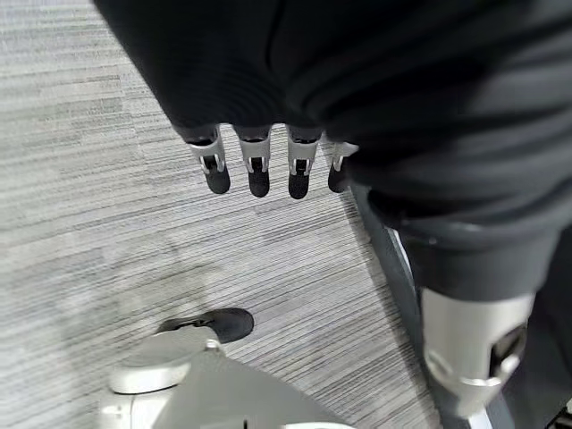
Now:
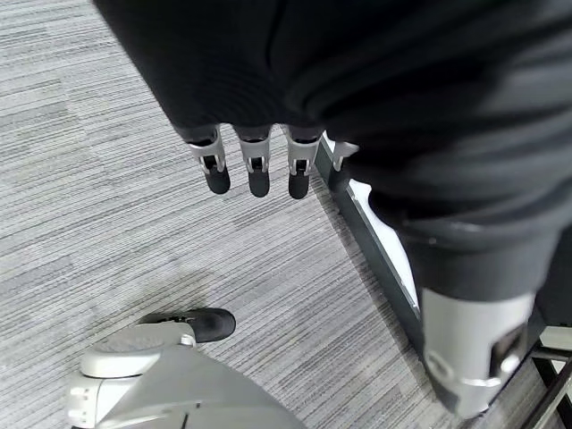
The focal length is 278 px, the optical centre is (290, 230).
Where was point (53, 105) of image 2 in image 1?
[109, 99]
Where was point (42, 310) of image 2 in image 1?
[67, 299]
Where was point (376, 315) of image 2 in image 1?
[396, 353]
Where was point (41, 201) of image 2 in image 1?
[83, 191]
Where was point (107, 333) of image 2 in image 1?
[126, 332]
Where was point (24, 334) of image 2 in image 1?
[46, 321]
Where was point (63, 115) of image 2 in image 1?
[117, 111]
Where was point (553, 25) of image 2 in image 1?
on the gripper
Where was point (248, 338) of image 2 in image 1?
[262, 357]
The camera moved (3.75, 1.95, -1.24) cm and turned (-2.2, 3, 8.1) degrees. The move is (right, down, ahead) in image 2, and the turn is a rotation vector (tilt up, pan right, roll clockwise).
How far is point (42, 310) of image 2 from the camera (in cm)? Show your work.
Match in image 1: (67, 299)
Lens distortion: small
Corrected for the turn = (67, 299) rotated by (2.2, -3, -8.1) degrees = (57, 323)
Disparity in x = 57 − 42 = 15 px
Pixels from centre = 57 − 290 = -233 px
Depth = (focal length × move right − pixels from centre × move ahead) ÷ disparity = (278 × 3.75 − (-233) × (-1.24)) ÷ 15 = (1042.5 − 288.92) ÷ 15 = 753.58 ÷ 15 = 50.2 cm
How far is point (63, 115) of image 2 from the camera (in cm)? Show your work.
Match in image 1: (117, 111)
Lens distortion: small
Corrected for the turn = (117, 111) rotated by (2.2, -3, -8.1) degrees = (76, 122)
Disparity in x = 76 − 63 = 13 px
Pixels from centre = 76 − 290 = -214 px
Depth = (focal length × move right − pixels from centre × move ahead) ÷ disparity = (278 × 3.75 − (-214) × (-1.24)) ÷ 13 = (1042.5 − 265.36) ÷ 13 = 777.14 ÷ 13 = 59.8 cm
